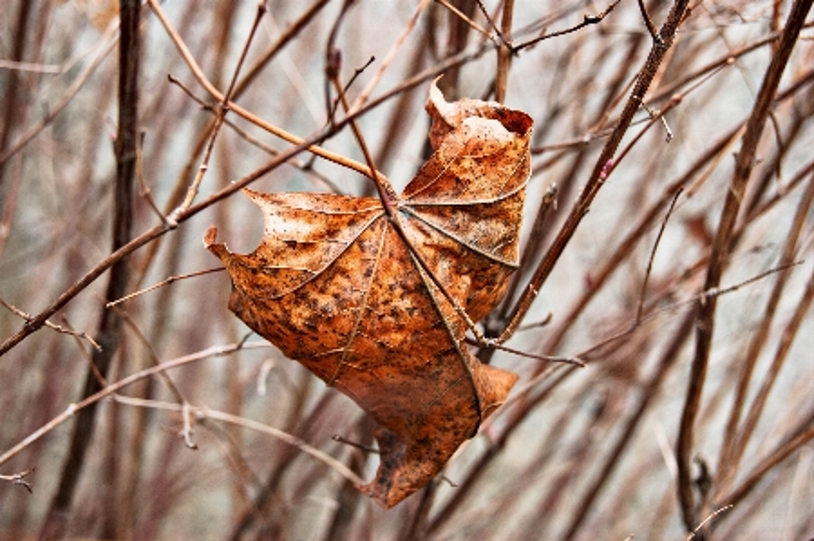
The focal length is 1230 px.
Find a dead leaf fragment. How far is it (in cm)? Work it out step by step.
Position in the image: (397, 288)
Edge pixels: (360, 487), (462, 100)
Span in the image = √((462 − 360)² + (487 − 100)²) = 400 px
Physical span ≈ 10.0 cm
Distance from the camera = focal length × physical span / span in the image = 1230 × 10.0 / 400 = 30.8 cm
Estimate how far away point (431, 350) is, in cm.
31.3
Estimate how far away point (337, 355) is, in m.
0.309
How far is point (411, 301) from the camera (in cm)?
30.8
